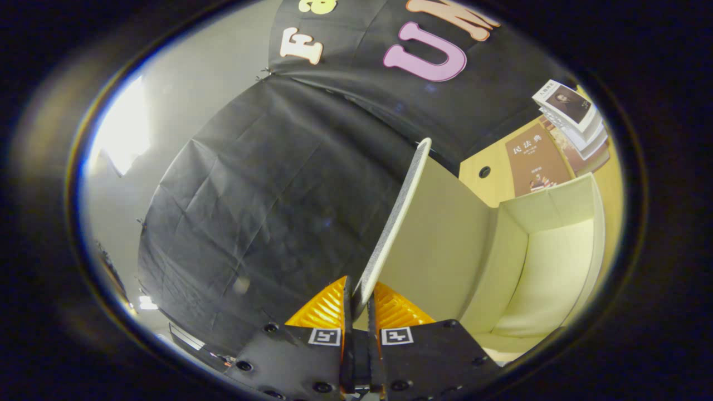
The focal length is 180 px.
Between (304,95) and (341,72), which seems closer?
(341,72)

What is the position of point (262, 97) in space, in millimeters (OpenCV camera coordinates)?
(-566, -729, 744)

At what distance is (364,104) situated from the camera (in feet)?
2.56

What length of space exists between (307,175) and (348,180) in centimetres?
17.5

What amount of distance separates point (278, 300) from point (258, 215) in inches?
16.04

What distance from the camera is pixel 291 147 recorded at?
0.74 meters

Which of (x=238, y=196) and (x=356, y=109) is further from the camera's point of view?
(x=356, y=109)

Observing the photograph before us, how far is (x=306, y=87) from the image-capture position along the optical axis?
784 millimetres

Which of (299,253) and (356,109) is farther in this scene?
(356,109)

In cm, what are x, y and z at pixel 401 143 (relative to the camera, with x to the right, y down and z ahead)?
(19.7, -35.3, 81.1)

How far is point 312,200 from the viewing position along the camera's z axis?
72.0cm

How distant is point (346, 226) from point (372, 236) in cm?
12.0

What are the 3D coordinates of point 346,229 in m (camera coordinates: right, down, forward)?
(-0.058, 0.101, 0.724)

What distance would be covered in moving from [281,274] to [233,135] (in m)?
0.79

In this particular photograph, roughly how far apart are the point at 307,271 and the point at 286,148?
0.61 metres

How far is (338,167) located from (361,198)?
183 mm

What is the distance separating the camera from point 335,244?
70.0cm

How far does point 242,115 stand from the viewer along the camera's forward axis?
0.71 metres

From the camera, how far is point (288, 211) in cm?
69.1

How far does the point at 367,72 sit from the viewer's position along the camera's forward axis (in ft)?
1.99

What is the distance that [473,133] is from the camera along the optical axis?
0.64 metres
